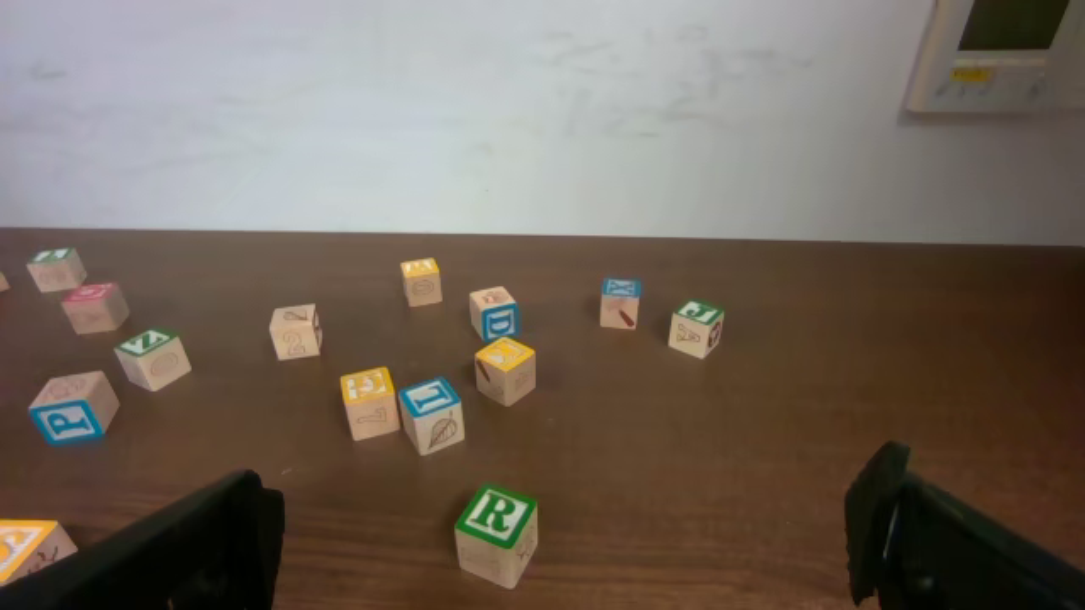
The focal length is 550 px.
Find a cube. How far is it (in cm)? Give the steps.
Position in the image: (431, 409)
Edge pixels: (421, 383), (443, 448)
Apparent size = √((443 - 421)² + (448 - 383)²) = 69 px
Real size ≈ 4.2 cm
Distance = focal length · real size / apparent size = 550 · 4.2 / 69 = 33.5 cm
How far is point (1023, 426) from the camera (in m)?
0.356
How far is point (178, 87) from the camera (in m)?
0.562
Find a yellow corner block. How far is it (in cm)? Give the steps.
Position in the image: (367, 383)
Edge pixels: (343, 391), (390, 379)
Apparent size = √((390 - 343)² + (391 - 379)²) = 49 px
Real size ≈ 3.0 cm
Distance = focal length · real size / apparent size = 550 · 3.0 / 49 = 33.7 cm
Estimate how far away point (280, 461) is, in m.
0.331
